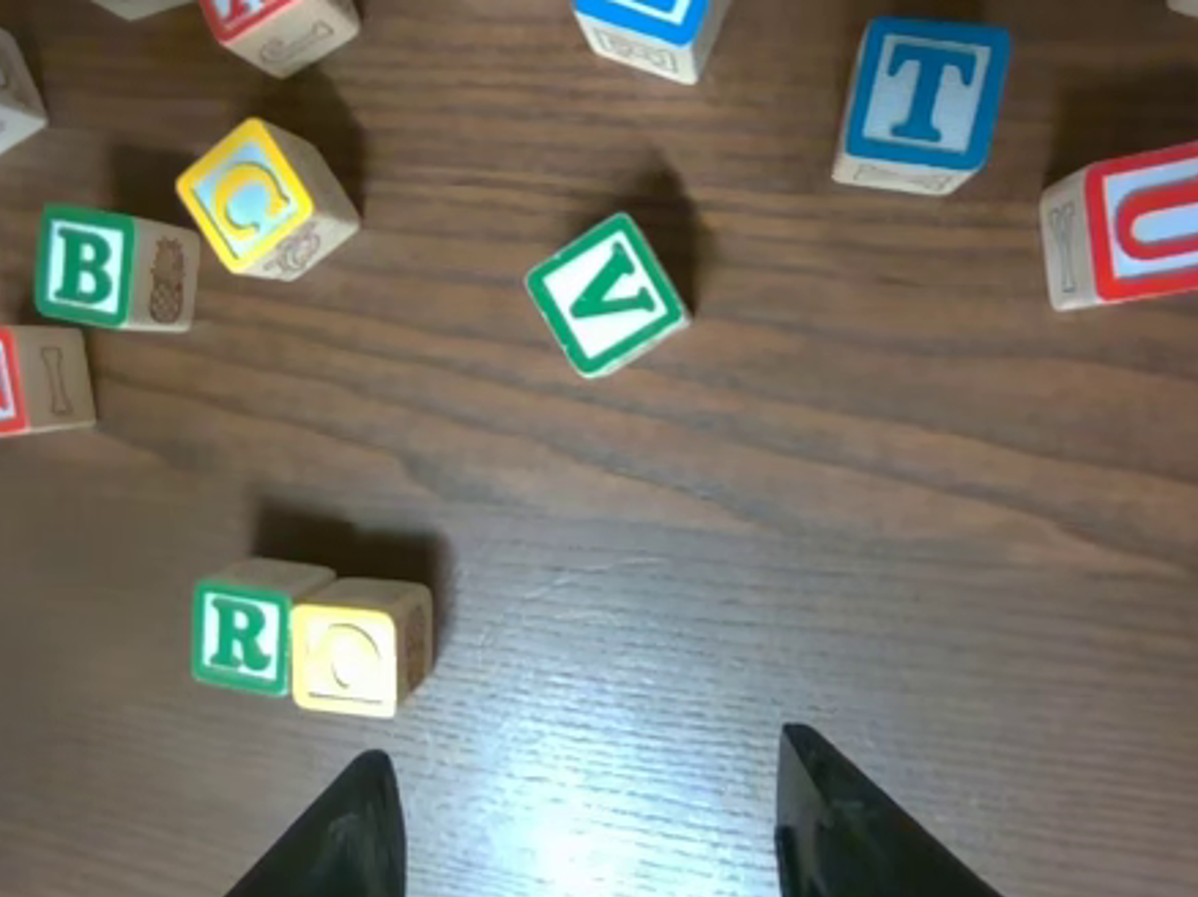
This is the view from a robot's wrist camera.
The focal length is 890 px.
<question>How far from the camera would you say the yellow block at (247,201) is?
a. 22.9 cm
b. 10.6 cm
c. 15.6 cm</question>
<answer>a</answer>
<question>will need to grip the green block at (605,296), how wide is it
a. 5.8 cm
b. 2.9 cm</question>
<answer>b</answer>
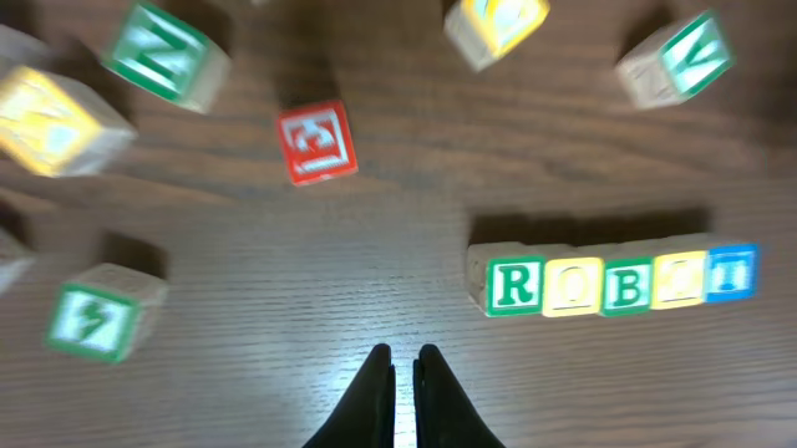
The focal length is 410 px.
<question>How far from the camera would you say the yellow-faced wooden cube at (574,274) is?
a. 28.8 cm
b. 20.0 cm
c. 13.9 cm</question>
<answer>b</answer>
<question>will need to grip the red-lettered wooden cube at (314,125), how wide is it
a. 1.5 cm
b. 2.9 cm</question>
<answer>b</answer>
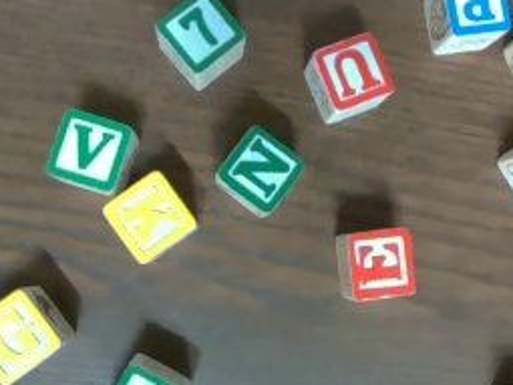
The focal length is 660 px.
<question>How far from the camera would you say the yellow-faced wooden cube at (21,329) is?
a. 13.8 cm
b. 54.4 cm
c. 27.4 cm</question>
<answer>c</answer>
